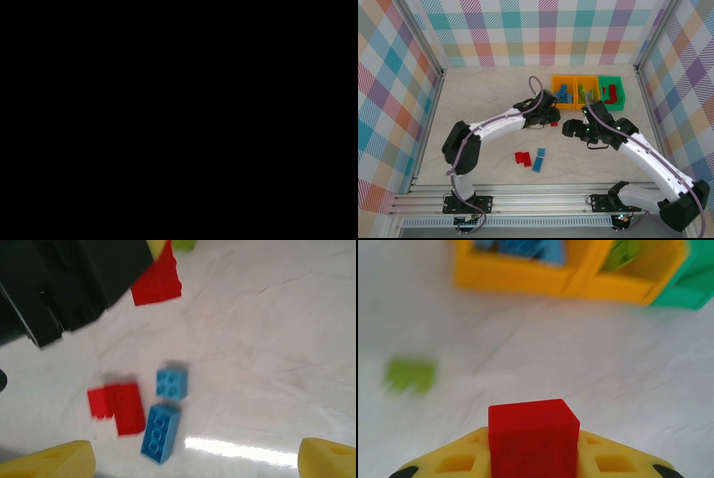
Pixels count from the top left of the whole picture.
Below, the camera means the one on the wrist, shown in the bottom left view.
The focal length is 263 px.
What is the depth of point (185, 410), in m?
0.311
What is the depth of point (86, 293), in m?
0.125
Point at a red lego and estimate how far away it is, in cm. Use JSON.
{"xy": [117, 406], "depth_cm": 33.1}
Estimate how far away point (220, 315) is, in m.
0.284
